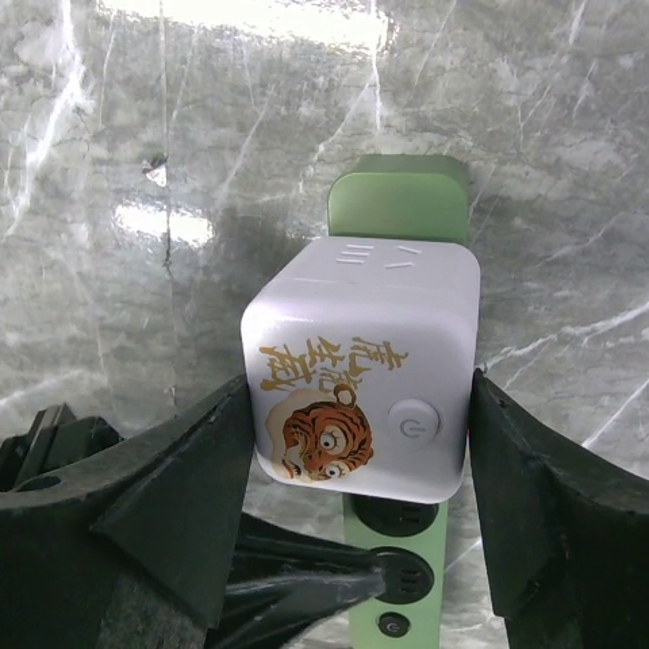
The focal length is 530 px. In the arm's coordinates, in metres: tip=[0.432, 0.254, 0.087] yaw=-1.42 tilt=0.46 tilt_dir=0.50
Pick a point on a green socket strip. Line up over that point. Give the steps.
Green socket strip: pixel (394, 196)
Spot straight below the gripper: (360, 387)
Error right in the image ≈ 0.002 m
Error up in the image ≈ 0.043 m
Image right, in the arm's axes = (cos(yaw), sin(yaw)) = (cos(-1.42), sin(-1.42)) = (0.150, -0.989)
Image up, in the arm's axes = (-sin(yaw), cos(yaw)) = (0.989, 0.150)
Move = error right × image right + error up × image up = 0.002 × (0.150, -0.989) + 0.043 × (0.989, 0.150) = (0.043, 0.004) m
Target = tip + move = (0.432, 0.254) + (0.043, 0.004) = (0.475, 0.258) m
Length of the move = √(0.043² + 0.004²) = 0.043 m
Lined up before the move (within 0.02 m)? 0.043 ≥ 0.02, so no
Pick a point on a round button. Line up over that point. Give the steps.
Round button: pixel (415, 422)
Spot straight below the gripper: (360, 387)
Error right in the image ≈ 0.018 m
Error up in the image ≈ 0.002 m
Image right, in the arm's axes = (cos(yaw), sin(yaw)) = (cos(-1.42), sin(-1.42)) = (0.150, -0.989)
Image up, in the arm's axes = (-sin(yaw), cos(yaw)) = (0.989, 0.150)
Move = error right × image right + error up × image up = 0.018 × (0.150, -0.989) + 0.002 × (0.989, 0.150) = (0.005, -0.018) m
Target = tip + move = (0.432, 0.254) + (0.005, -0.018) = (0.437, 0.236) m
Length of the move = √(0.005² + (-0.018)²) = 0.019 m
Lined up before the move (within 0.02 m)? 0.019 < 0.02, so yes
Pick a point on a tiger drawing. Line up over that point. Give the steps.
Tiger drawing: pixel (325, 433)
Spot straight below the gripper: (360, 387)
Error right in the image ≈ -0.006 m
Error up in the image ≈ -0.003 m
Image right, in the arm's axes = (cos(yaw), sin(yaw)) = (cos(-1.42), sin(-1.42)) = (0.150, -0.989)
Image up, in the arm's axes = (-sin(yaw), cos(yaw)) = (0.989, 0.150)
Move = error right × image right + error up × image up = -0.006 × (0.150, -0.989) + (-0.003) × (0.989, 0.150) = (-0.004, 0.005) m
Target = tip + move = (0.432, 0.254) + (-0.004, 0.005) = (0.428, 0.259) m
Length of the move = √((-0.004)² + 0.005²) = 0.006 m
Lined up before the move (within 0.02 m)? 0.006 < 0.02, so yes
